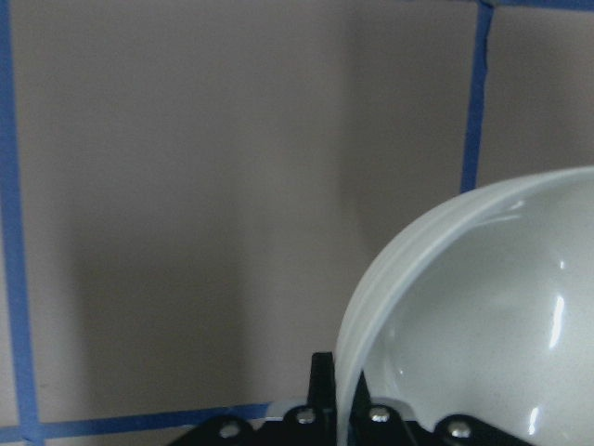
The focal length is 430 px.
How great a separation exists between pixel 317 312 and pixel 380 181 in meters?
0.083

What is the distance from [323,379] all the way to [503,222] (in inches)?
3.38

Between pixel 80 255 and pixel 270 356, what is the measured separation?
11.7cm

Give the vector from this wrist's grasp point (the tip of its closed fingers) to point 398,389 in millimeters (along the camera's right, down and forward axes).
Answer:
(27, 9, 13)

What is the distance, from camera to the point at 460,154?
0.248 meters

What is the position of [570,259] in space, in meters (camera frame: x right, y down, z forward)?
(0.103, 0.013, 0.164)

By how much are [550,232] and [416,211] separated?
94mm

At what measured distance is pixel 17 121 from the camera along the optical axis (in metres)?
0.207

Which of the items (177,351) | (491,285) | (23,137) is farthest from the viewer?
(177,351)

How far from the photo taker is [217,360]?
24.6 cm

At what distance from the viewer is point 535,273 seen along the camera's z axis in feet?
0.550

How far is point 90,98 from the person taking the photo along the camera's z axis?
0.692ft

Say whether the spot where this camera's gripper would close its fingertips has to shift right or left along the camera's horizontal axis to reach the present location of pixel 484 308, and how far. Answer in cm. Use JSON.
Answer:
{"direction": "right", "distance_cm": 6.1}

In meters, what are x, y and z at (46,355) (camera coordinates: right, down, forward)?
(-0.135, 0.070, 0.229)

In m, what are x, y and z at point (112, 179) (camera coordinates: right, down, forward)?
(-0.095, -0.023, 0.219)

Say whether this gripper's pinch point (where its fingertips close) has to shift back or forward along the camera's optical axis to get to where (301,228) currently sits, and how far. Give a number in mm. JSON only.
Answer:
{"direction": "forward", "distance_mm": 80}

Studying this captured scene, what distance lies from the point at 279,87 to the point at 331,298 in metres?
0.121

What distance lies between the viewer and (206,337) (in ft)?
0.794

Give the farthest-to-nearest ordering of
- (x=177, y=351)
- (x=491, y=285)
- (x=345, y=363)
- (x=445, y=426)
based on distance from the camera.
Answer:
(x=177, y=351) > (x=491, y=285) > (x=345, y=363) > (x=445, y=426)

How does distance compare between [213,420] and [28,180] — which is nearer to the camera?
[213,420]

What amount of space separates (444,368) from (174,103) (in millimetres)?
176

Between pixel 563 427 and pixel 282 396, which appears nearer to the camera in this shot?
pixel 563 427

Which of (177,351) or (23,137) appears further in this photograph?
(177,351)

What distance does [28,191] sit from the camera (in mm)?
214

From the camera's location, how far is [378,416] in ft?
0.364

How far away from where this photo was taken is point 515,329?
0.572ft

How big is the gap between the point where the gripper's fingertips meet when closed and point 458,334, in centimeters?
5.5
